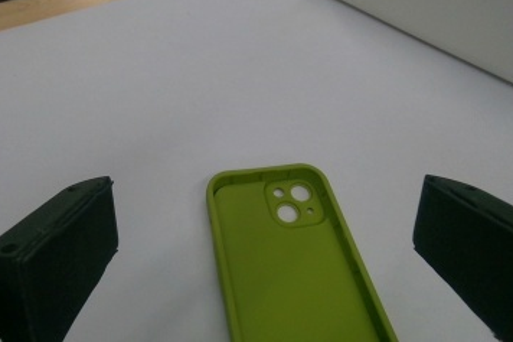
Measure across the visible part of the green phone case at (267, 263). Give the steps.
Real size ≈ 7.7 cm
Edges: (217, 271), (357, 249)
Apparent size = sqrt((357 - 217)^2 + (271 - 249)^2) = 142 px
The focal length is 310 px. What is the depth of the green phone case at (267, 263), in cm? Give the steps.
Depth = focal length * real size / apparent size = 310 * 7.7 / 142 = 16.8 cm
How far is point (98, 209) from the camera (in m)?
0.077
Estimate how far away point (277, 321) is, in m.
0.153
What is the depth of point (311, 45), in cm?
31.2
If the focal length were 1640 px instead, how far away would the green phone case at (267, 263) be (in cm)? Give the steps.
Depth = focal length * real size / apparent size = 1640 * 7.7 / 142 = 88.9 cm
